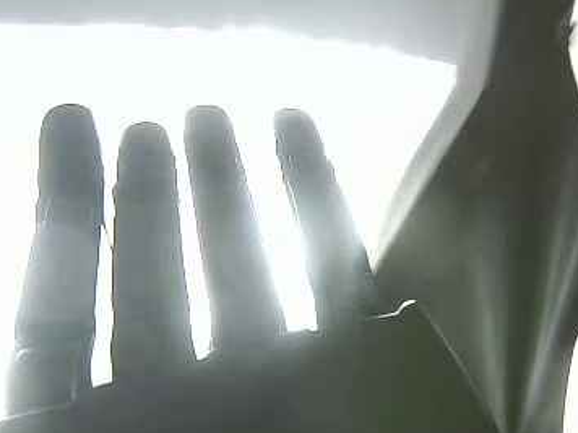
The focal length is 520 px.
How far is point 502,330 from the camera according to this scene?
0.874m

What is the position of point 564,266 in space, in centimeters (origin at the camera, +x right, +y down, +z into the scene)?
(45.6, 8.1, 80.8)

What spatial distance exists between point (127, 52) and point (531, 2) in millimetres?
507

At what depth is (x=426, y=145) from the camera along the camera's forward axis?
0.656 m

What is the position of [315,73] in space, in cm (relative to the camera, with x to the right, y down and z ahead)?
(2.5, -12.8, 48.2)

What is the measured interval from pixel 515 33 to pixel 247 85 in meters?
0.393

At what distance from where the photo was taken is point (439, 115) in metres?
0.637

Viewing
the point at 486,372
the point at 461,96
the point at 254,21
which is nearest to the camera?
the point at 254,21

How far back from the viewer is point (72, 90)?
1.195ft

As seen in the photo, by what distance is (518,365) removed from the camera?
0.895 metres

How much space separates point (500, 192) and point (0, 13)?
667mm

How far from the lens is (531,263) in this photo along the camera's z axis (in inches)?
32.11

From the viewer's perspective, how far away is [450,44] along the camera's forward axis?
0.577 m

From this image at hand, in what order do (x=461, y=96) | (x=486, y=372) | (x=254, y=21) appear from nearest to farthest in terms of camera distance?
(x=254, y=21)
(x=461, y=96)
(x=486, y=372)

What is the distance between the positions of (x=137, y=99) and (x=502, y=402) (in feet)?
2.838

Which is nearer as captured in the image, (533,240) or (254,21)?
(254,21)

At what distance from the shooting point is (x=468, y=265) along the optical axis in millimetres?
830

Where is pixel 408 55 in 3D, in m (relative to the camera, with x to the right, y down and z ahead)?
(0.124, -0.166, 0.545)

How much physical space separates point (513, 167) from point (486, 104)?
0.127 m

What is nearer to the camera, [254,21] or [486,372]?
[254,21]

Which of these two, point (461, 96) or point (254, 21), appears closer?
point (254, 21)

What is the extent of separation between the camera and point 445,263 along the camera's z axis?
834mm

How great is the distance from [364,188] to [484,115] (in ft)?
0.699
